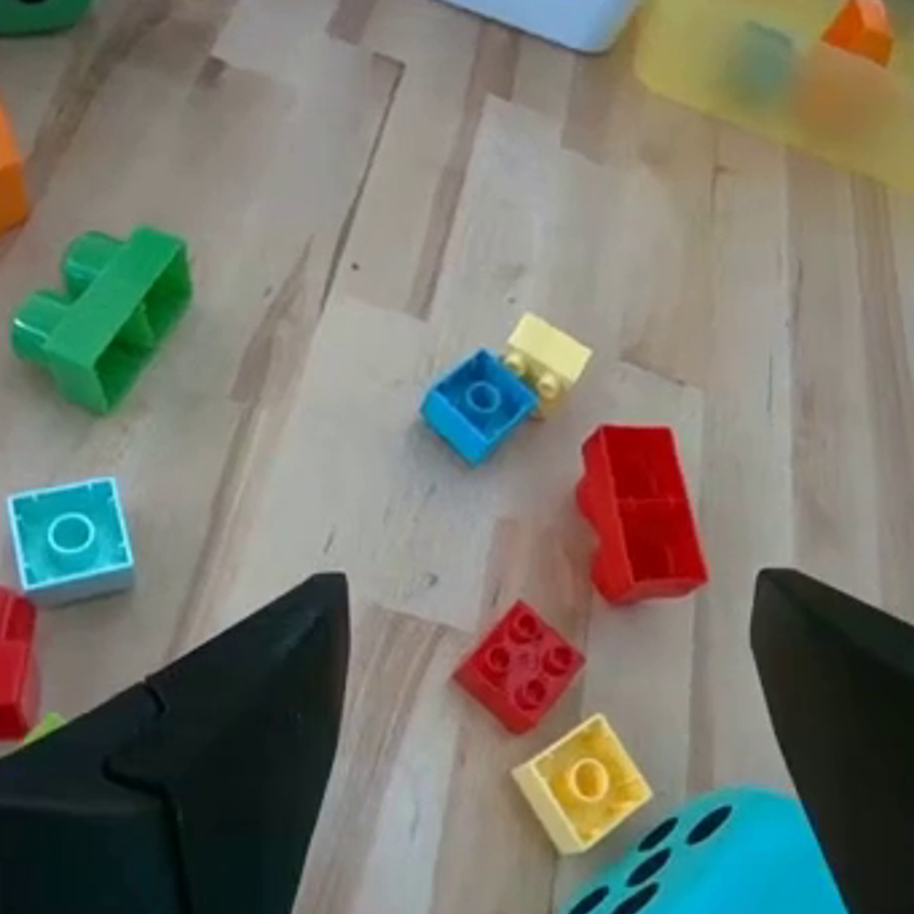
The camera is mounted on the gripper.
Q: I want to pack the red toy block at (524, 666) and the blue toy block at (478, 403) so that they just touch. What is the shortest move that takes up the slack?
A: About 5.8 cm.
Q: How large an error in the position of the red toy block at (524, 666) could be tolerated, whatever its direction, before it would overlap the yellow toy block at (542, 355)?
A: About 8.5 cm.
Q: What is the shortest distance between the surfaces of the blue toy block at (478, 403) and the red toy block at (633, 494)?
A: About 2.6 cm.
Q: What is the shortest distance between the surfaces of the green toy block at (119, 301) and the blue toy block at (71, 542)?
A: About 3.2 cm.
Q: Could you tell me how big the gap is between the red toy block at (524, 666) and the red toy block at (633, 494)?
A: About 2.2 cm.
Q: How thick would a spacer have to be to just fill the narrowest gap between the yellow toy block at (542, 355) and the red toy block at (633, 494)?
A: About 2.2 cm.
